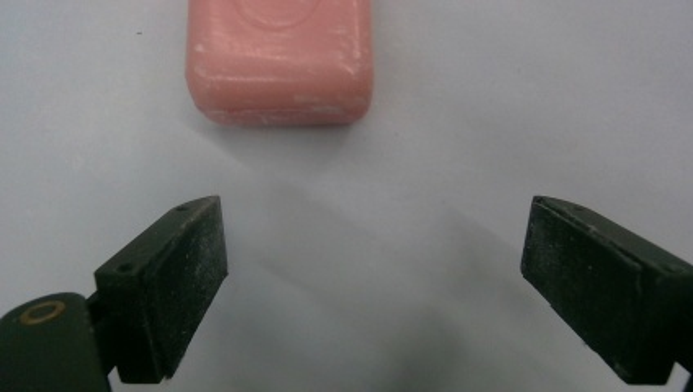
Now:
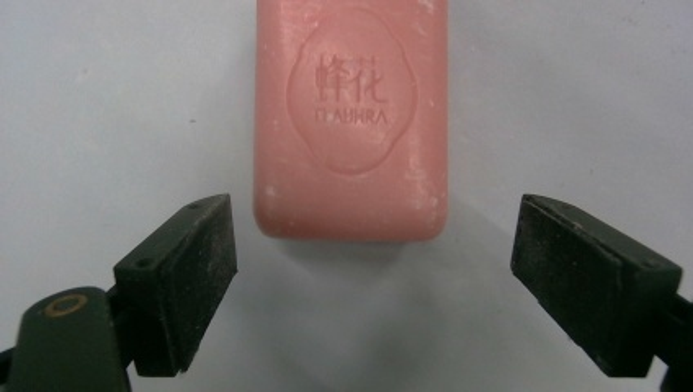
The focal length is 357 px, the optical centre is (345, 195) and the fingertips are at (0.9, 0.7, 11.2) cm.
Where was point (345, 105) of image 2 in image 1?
out of view
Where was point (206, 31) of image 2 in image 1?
out of view
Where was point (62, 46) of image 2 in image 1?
out of view
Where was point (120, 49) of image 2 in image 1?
out of view
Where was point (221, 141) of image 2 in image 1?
[167, 50]
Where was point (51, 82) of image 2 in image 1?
out of view
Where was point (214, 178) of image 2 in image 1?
[159, 85]
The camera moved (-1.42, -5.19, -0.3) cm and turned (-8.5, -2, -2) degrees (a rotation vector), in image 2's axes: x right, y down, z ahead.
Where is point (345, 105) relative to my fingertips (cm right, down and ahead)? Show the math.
Same point in image 1: out of view, so can't triangulate
Estimated depth ≈ 8.8 cm
Right of the camera = (x - centre x) · depth / focal length = (345 - 345) · 8.8 / 357 = 0.0 cm
Down from the camera = (y - centre y) · depth / focal length = (105 - 195) · 8.8 / 357 = -2.2 cm
Offset = (right, down, depth) - fingertips = (0.0, -2.2, 8.8) - (0.9, 0.7, 11.2) = (-0.9, -2.9, -2.4) cm
Between the fingers? no
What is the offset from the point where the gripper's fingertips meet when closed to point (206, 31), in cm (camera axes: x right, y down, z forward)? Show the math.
Same point in image 1: out of view, so can't triangulate
Estimated depth ≈ 11.8 cm
Right of the camera = (x - centre x) · depth / focal length = (206 - 345) · 11.8 / 357 = -4.6 cm
Down from the camera = (y - centre y) · depth / focal length = (31 - 195) · 11.8 / 357 = -5.4 cm
Offset = (right, down, depth) - fingertips = (-4.6, -5.4, 11.8) - (0.9, 0.7, 11.2) = (-5.5, -6.1, 0.6) cm
Between the fingers? no
